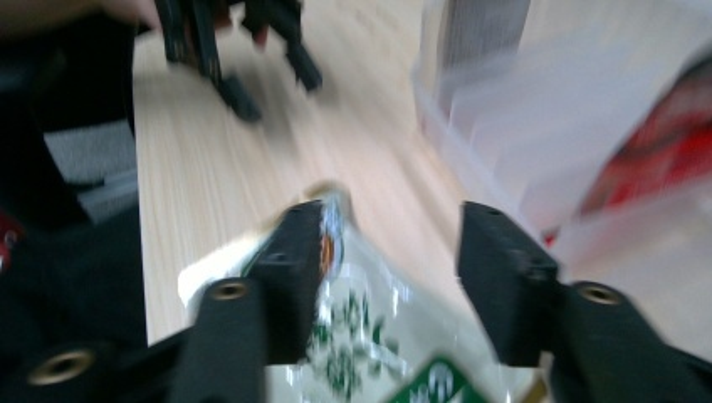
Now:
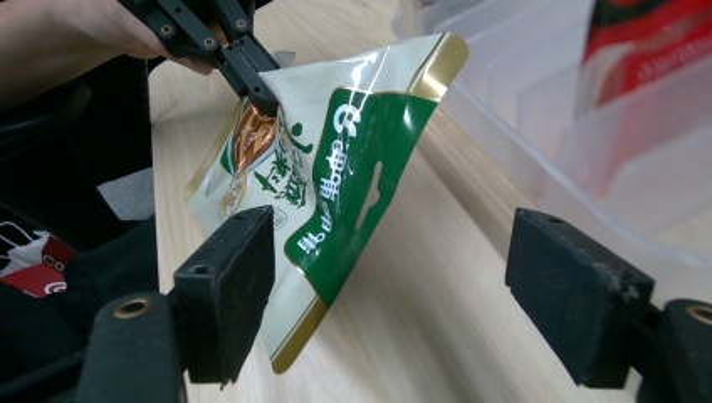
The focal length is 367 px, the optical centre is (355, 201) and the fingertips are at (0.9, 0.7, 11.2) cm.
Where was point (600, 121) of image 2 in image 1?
[589, 232]
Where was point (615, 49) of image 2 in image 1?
[616, 177]
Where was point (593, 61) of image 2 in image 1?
[600, 183]
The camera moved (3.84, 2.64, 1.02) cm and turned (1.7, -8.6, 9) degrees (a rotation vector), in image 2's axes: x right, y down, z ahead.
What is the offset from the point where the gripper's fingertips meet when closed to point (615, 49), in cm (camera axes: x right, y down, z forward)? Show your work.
Same point in image 1: (616, 177)
Lens distortion: small
With the camera's turn undone = (616, 177) rotated by (-1.7, 8.6, -9) degrees = (701, 135)
Parallax in x = 701 - 615 = 86 px
Pixels from centre = 701 - 355 = 346 px
Depth = (focal length · move right - pixels from centre · move ahead) / parallax = (367 · 3.84 - 346 · 1.02) / 86 = (1409.28 - 352.92) / 86 = 1056.36 / 86 = 12.3 cm
Right of the camera = (x - centre x) · depth / focal length = (615 - 355) · 12.3 / 367 = 8.7 cm
Down from the camera = (y - centre y) · depth / focal length = (49 - 201) · 12.3 / 367 = -5.1 cm
Offset = (right, down, depth) - fingertips = (8.7, -5.1, 12.3) - (0.9, 0.7, 11.2) = (7.8, -5.8, 1.1) cm
Is that point where the fingertips would close? no
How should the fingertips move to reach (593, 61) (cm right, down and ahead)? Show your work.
Same point in image 1: (600, 183)
Lens distortion: small
With the camera's turn undone = (600, 183) rotated by (-1.7, 8.6, -9) degrees = (682, 145)
Parallax in x = 682 - 593 = 89 px
Pixels from centre = 682 - 355 = 327 px
Depth = (focal length · move right - pixels from centre · move ahead) / parallax = (367 · 3.84 - 327 · 1.02) / 89 = (1409.28 - 333.54) / 89 = 1075.74 / 89 = 12.1 cm
Right of the camera ≈ 8.0 cm
Down from the camera ≈ -4.7 cm
Offset = (right, down, depth) - fingertips = (8.0, -4.7, 12.1) - (0.9, 0.7, 11.2) = (7.1, -5.4, 0.9) cm
Is that point where the fingertips would close? no
